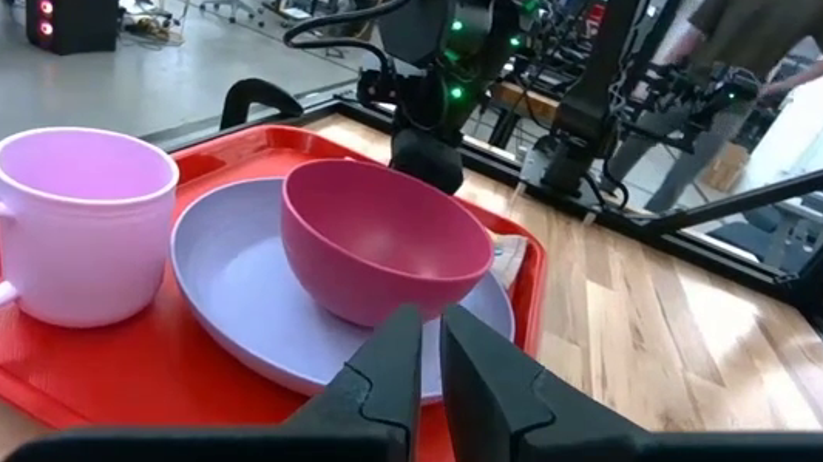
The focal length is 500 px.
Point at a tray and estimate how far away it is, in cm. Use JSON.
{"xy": [141, 371], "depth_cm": 27.8}
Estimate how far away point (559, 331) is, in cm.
45.6
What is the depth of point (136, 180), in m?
0.303
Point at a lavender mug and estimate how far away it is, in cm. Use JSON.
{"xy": [85, 180], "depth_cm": 30.2}
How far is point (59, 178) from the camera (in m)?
0.293
